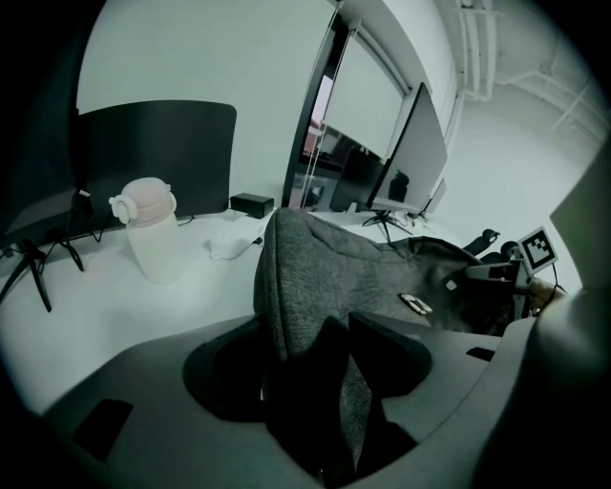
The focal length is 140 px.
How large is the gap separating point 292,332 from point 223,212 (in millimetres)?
354

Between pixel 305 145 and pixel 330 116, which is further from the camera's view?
pixel 305 145

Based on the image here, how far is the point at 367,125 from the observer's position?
67.6cm

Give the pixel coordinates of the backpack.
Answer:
(315, 266)

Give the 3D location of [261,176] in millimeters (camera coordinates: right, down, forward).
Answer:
(-178, -263, 513)

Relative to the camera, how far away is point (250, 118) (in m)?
0.365

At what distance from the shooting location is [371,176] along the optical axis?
53.6 centimetres

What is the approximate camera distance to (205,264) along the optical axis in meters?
0.207

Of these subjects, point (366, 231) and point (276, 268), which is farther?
point (366, 231)

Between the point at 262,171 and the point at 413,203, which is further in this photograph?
the point at 413,203

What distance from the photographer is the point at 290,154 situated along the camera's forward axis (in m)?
0.560

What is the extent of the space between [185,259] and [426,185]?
87.3 cm

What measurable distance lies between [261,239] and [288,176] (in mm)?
448

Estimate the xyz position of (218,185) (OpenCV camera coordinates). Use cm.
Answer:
(-19.6, -12.9, 27.6)

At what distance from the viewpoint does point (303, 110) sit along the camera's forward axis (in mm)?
461

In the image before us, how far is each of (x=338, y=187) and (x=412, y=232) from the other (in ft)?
1.765

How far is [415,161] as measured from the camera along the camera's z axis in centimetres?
35.3

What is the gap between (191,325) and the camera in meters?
0.131
